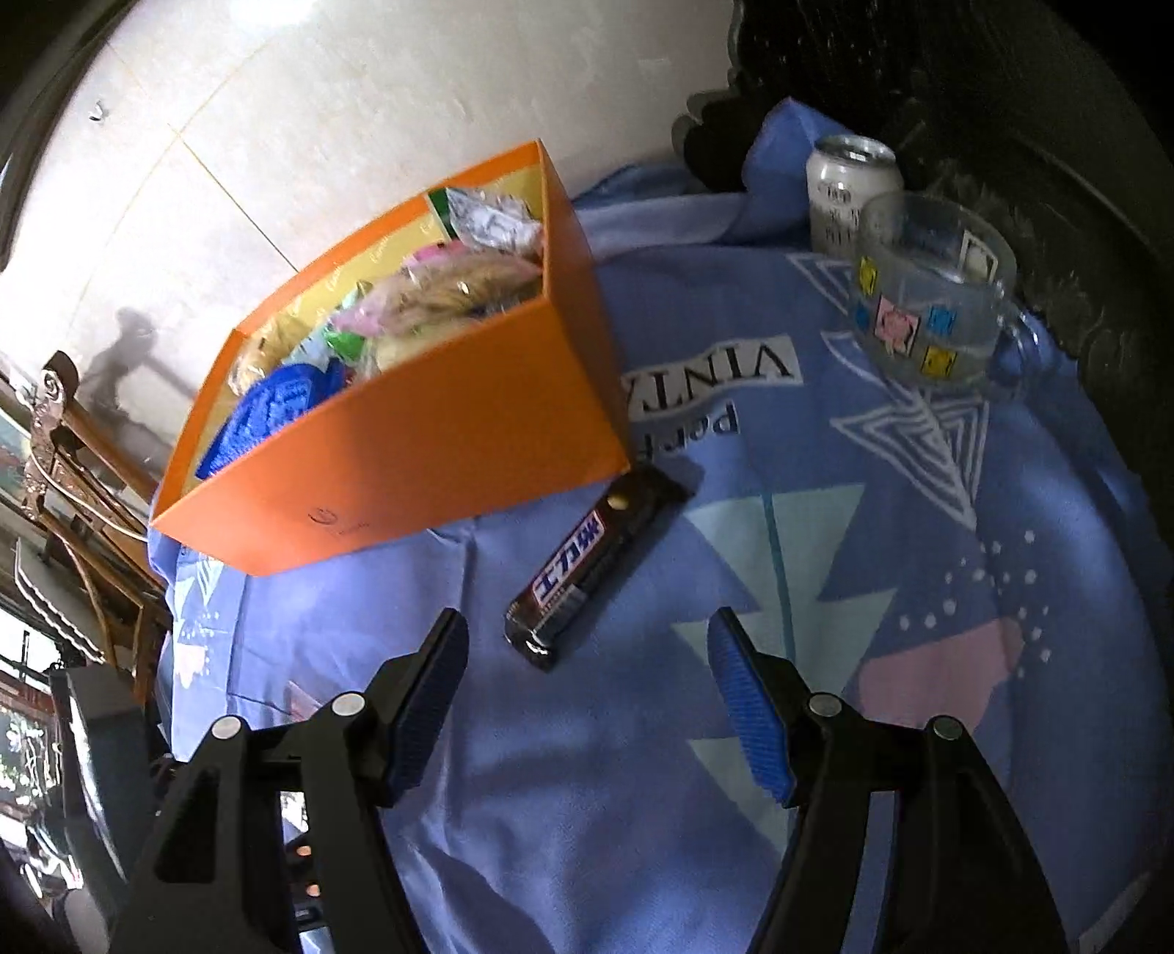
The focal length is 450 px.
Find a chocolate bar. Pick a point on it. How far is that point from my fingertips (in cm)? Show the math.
Where the fingertips would meet: at (592, 623), depth ≈ 12.9 cm
Chocolate bar: at (580, 564), depth ≈ 19.8 cm
Ahead = object depth − fingertip depth = 19.8 − 12.9 = 6.9 cm
Right of the fingertips ≈ -0.4 cm
Down from the fingertips ≈ -0.7 cm
Distance = √(ahead² + right² + down²) = √(6.9² + (-0.4)² + (-0.7)²) = 6.9 cm
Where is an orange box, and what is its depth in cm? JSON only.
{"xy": [511, 412], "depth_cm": 17.3}
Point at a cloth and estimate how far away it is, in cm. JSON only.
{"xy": [968, 558], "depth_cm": 14.9}
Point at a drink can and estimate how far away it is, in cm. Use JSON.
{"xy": [850, 170], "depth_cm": 17.1}
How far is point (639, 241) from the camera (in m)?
0.293
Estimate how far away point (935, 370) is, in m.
0.171
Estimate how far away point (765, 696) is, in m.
0.078
